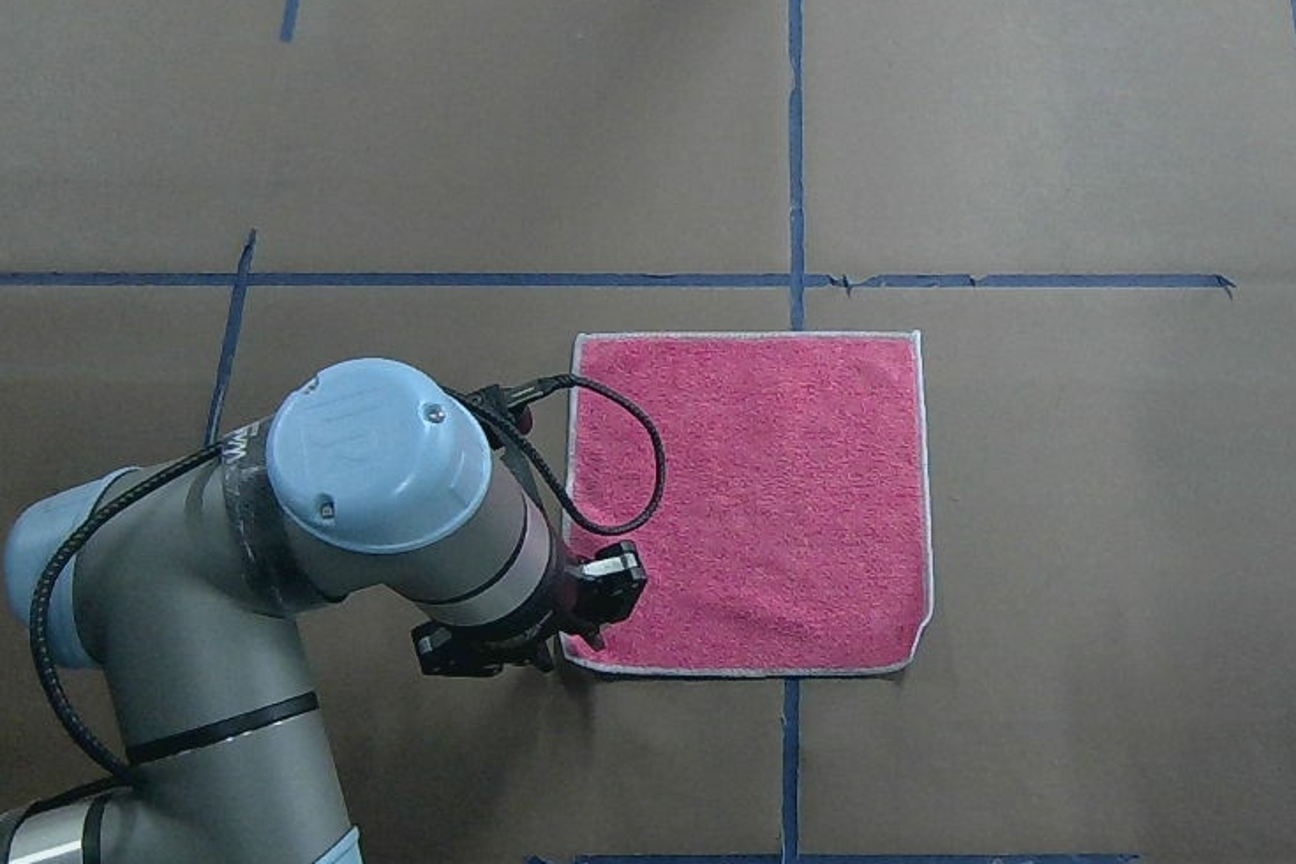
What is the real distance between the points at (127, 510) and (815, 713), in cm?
42.8
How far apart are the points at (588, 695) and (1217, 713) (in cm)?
40.4
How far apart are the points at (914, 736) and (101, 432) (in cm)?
59.3
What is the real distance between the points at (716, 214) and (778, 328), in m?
0.107
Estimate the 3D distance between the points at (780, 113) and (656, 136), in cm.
9.6
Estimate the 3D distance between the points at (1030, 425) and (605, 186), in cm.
36.3
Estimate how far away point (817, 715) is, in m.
0.786
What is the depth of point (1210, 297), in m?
0.896
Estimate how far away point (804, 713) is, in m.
0.786
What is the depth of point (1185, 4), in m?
0.983
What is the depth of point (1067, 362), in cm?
87.7
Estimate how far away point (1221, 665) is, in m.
0.800
